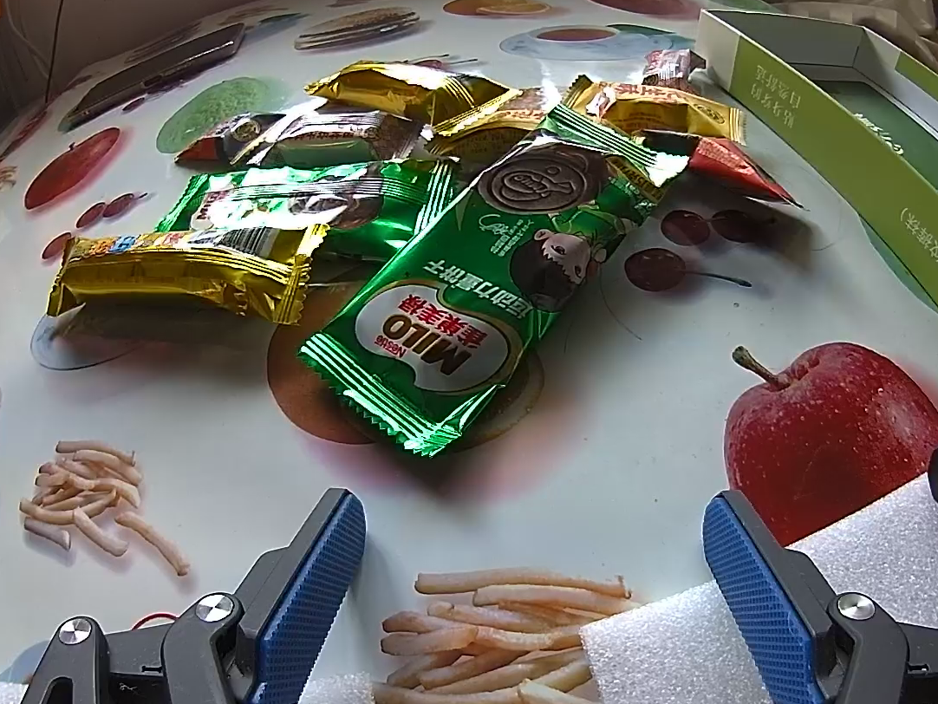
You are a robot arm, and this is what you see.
For a viewer looking at a mirror reflection of this photo, which item sits on the left-hand side, the gold packet at (631, 107) or the green Milo biscuit packet at (439, 330)? -> the gold packet
If the aim is to nudge the gold packet at (631, 107) so it ends up nearer the green Milo biscuit packet at (439, 330), should the gripper contact the gold packet at (631, 107) on its right or left side from the camera's perspective? -> right
Sliding the camera sideways to get the green-and-white box at (934, 151) out of the shot quickest, which way should it move, left or right? -> left
Which would a tape measure from the camera show a smaller reading for, the gold packet at (631, 107) or the green Milo biscuit packet at (439, 330)? -> the green Milo biscuit packet
If you cut the picture in two and binned the half without the part of the green-and-white box at (934, 151), which half, right or left, did you bin? -> left
